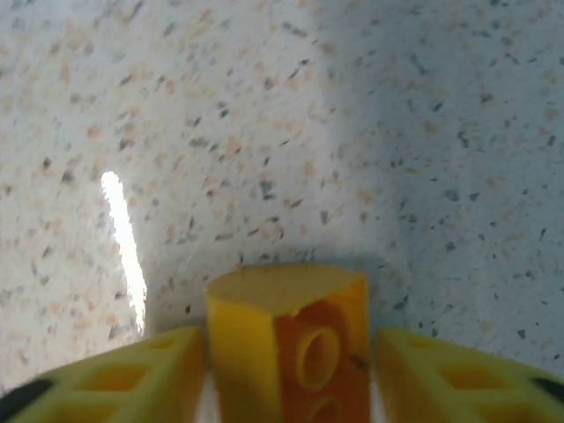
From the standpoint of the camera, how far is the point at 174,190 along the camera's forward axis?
0.09m

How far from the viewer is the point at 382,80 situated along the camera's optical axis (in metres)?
0.09

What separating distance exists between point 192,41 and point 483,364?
0.332 feet

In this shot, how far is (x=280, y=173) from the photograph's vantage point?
0.09 m

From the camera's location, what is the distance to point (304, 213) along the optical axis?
0.10 meters

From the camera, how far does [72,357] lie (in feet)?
0.31

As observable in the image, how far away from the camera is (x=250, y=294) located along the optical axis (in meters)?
0.07

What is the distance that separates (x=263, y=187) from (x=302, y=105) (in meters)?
0.02

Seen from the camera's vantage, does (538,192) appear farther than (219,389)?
Yes

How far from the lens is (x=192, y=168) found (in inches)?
3.65

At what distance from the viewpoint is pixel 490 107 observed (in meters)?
0.10

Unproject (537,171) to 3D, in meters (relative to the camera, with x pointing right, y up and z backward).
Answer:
(0.072, 0.012, -0.097)

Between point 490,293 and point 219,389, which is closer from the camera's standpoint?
point 219,389

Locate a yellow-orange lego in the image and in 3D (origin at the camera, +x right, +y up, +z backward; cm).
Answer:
(264,352), at (-0.3, -2.6, -6.4)

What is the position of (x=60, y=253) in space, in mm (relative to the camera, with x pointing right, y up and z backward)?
(-61, -10, -93)

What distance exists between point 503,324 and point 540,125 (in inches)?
2.30

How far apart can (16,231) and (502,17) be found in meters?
0.14
